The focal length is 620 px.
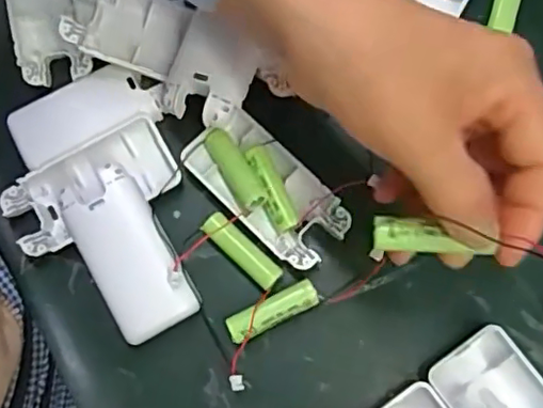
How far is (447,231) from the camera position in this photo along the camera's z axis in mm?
250

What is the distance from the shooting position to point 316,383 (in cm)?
32.2

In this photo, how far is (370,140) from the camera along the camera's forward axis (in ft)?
0.769

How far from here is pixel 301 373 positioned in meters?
0.324

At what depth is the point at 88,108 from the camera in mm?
354

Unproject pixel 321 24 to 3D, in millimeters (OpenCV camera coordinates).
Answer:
(18, -64, 223)

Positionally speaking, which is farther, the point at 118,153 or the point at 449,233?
the point at 118,153

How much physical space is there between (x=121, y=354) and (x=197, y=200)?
0.307 feet

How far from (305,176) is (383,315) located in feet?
0.278

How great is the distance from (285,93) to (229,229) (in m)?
0.080

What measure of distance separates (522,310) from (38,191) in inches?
10.66

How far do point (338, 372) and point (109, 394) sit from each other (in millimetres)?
121

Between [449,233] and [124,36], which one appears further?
[124,36]

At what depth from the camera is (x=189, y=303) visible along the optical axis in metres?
0.324

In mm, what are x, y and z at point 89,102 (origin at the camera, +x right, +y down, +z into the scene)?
(-105, -59, 355)

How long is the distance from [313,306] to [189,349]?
7.1cm

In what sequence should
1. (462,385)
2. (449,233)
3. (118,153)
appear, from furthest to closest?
(118,153)
(462,385)
(449,233)

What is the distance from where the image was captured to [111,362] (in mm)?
331

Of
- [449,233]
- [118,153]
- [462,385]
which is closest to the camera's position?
[449,233]

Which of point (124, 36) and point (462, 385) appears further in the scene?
point (124, 36)

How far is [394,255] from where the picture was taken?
0.876 feet

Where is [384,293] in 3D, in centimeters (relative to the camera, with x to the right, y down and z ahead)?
(6.0, 4.8, 33.4)

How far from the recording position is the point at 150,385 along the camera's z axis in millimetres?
327
